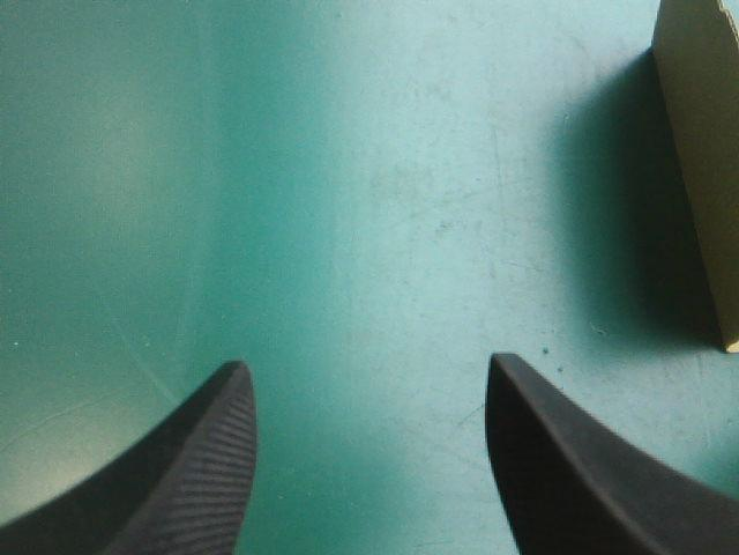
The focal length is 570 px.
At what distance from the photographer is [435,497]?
256mm

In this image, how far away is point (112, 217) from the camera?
0.967ft

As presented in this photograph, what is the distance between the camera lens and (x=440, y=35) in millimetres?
339

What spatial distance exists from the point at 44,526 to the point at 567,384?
250 millimetres

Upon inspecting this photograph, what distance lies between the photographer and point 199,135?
31.2 cm

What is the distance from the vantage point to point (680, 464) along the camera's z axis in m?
0.264

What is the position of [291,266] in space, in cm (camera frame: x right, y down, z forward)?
(-3.7, 0.9, 28.9)

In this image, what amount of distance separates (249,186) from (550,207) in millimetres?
160

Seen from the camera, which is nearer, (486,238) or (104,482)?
(104,482)

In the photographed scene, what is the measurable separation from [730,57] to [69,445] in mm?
337

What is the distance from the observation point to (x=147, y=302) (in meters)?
0.281

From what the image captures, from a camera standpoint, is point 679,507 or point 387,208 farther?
point 387,208

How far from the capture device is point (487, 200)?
12.00 inches

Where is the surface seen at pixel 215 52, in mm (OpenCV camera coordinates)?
(-86, -113, 330)

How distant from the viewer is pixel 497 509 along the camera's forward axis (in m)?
0.255

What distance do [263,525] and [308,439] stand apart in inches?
1.55

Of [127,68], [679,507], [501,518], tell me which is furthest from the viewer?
[127,68]

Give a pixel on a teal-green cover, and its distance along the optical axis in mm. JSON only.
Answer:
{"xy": [381, 175], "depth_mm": 308}
